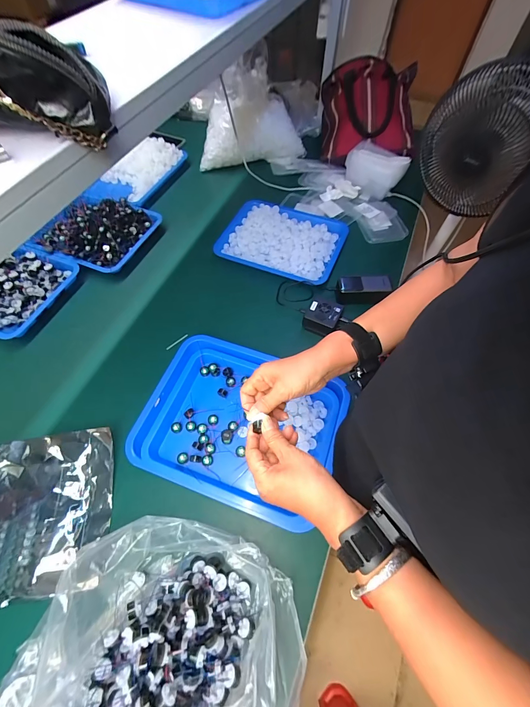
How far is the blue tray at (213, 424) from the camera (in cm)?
59.0
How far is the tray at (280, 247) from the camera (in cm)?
83.0
